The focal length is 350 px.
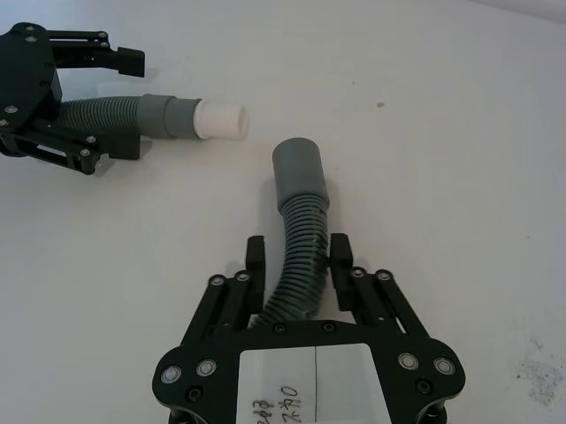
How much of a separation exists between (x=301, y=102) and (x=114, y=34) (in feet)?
0.554

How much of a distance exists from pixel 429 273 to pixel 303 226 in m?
0.065

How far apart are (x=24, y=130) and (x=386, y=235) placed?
0.188 metres

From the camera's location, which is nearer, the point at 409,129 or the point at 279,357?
the point at 279,357

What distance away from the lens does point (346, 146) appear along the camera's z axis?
0.206 m

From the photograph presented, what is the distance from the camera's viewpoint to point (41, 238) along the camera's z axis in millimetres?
192

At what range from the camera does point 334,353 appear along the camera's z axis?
0.337ft

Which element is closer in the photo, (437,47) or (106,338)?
(106,338)

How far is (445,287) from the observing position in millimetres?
163

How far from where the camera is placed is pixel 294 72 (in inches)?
9.36

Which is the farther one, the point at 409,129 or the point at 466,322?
the point at 409,129

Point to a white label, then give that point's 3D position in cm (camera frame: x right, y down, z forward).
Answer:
(305,381), at (0.6, 4.7, 9.5)

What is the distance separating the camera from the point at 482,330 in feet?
0.503

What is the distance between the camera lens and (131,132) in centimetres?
20.1

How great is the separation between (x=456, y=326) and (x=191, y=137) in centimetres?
16.8

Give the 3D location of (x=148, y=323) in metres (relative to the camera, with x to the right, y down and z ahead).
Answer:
(-0.066, 0.054, 0.166)

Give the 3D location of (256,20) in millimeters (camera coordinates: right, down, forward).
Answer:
(-22, -148, 267)

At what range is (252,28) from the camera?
0.263 meters
